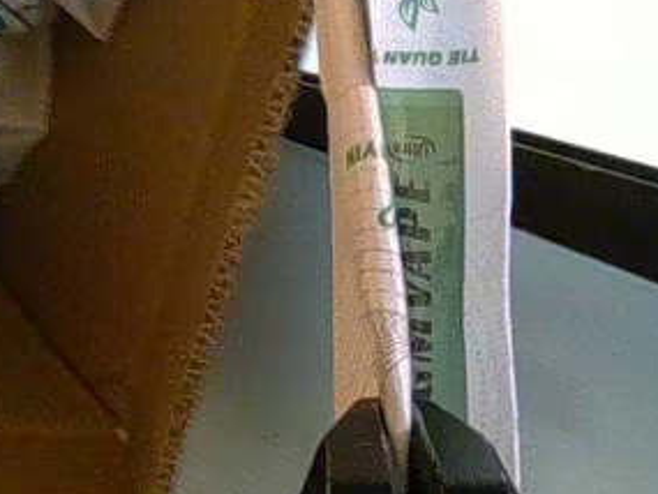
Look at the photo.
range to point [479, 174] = 0.14 m
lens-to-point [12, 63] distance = 0.44 m
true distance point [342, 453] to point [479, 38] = 0.08 m
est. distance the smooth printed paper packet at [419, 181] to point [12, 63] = 0.35 m
